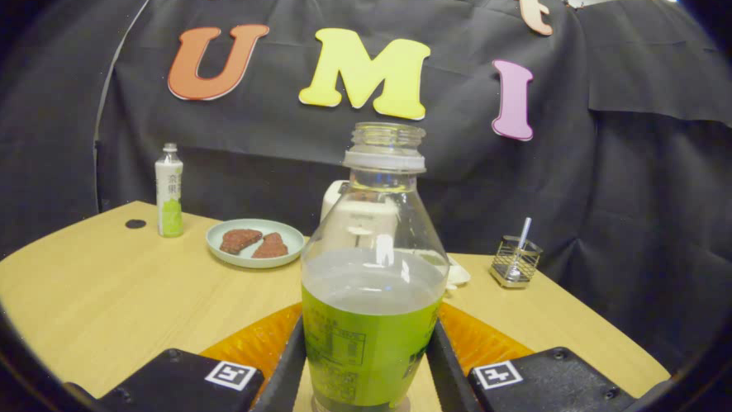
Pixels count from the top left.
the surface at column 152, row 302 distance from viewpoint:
24 cm
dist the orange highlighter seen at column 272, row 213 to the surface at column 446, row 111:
not found
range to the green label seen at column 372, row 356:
9 cm
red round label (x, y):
no red round label visible
